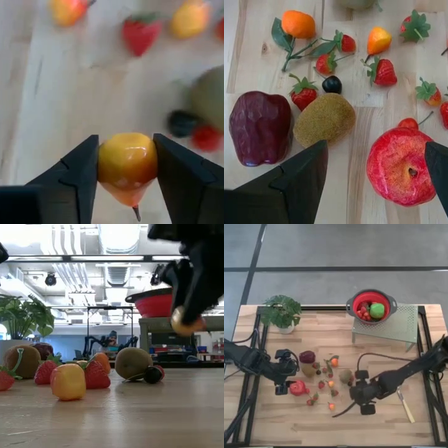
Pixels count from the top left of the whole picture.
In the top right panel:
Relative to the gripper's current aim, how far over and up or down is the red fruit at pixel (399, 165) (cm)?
right 2.7 cm / down 5.1 cm

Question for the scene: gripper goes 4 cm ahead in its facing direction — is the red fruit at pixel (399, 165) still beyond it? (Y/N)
Y

